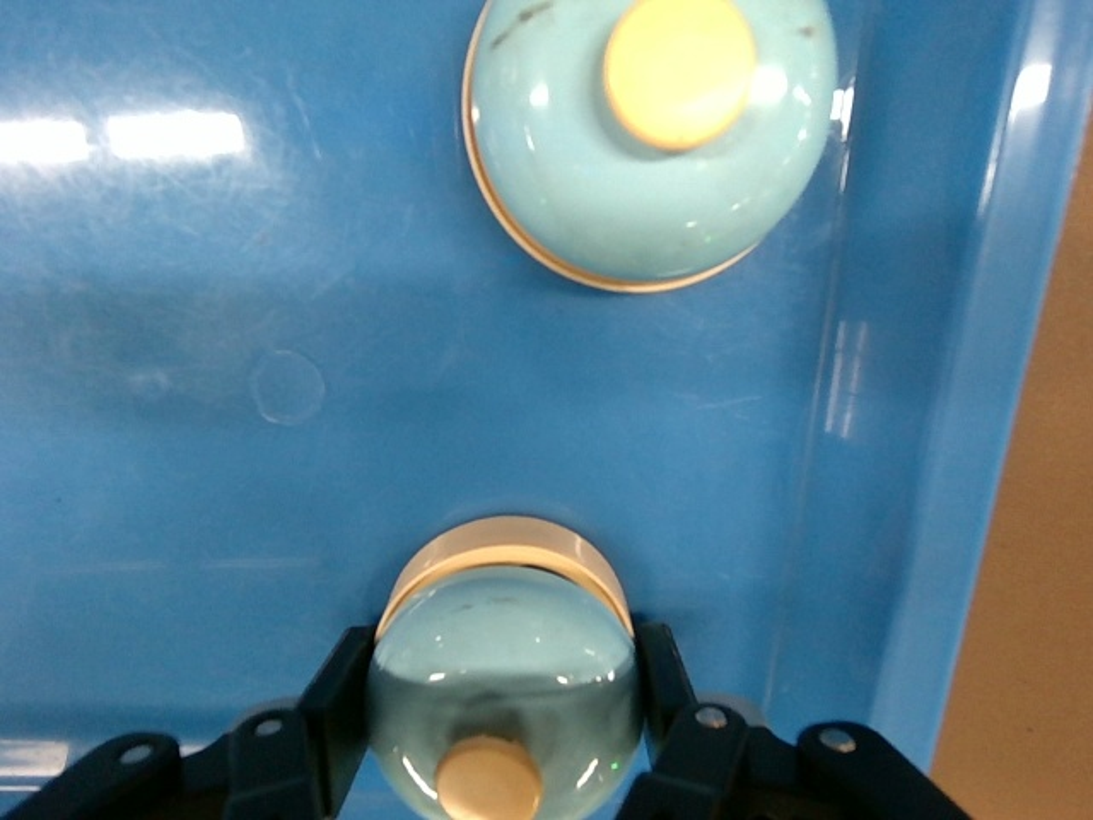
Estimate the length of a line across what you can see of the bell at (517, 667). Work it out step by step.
Physical size ≈ 5.3 cm
Opposite edges: (371, 667), (637, 667)
Apparent size = 637 - 371 = 266 px
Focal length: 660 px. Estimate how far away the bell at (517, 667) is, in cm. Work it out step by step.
Distance = focal length * physical size / apparent size = 660 * 5.3 / 266 = 13.2 cm
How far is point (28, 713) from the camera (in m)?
0.16
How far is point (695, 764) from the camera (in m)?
0.10
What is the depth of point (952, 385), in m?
0.11
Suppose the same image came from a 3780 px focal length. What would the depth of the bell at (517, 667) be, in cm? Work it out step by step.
Distance = focal length * physical size / apparent size = 3780 * 5.3 / 266 = 75.3 cm
